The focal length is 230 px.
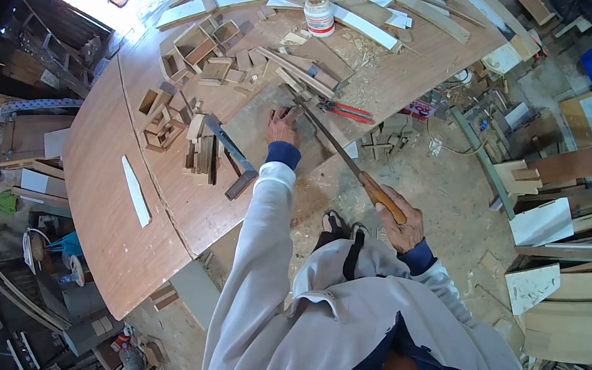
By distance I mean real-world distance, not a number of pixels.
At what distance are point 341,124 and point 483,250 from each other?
1.427m

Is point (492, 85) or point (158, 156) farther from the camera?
point (492, 85)

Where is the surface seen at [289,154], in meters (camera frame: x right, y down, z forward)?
(-0.014, -0.067, 0.499)

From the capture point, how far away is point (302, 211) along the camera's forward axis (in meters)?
1.347

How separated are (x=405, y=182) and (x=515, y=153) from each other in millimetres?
900

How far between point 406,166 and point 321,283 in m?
1.059

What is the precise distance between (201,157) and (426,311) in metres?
0.615

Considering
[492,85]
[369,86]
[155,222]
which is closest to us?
[369,86]

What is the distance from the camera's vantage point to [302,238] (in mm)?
1343

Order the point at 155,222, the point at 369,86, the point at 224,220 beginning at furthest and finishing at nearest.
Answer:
the point at 155,222
the point at 224,220
the point at 369,86

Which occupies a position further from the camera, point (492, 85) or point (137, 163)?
point (492, 85)

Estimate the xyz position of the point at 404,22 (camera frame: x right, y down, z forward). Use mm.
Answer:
(323, -514, 519)

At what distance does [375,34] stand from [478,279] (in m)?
1.637

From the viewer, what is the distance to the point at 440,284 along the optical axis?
332 millimetres

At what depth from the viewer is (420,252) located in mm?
352

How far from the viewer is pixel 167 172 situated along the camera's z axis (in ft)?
2.248

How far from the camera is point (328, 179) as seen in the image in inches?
53.05

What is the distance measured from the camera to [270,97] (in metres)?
0.573

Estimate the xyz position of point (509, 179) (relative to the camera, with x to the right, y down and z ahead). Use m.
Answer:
(1.321, -0.066, 0.962)

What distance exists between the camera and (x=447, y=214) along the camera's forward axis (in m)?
1.200

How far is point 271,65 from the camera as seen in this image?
1.997ft

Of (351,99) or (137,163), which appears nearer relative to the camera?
(351,99)

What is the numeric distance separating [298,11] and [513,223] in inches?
71.00
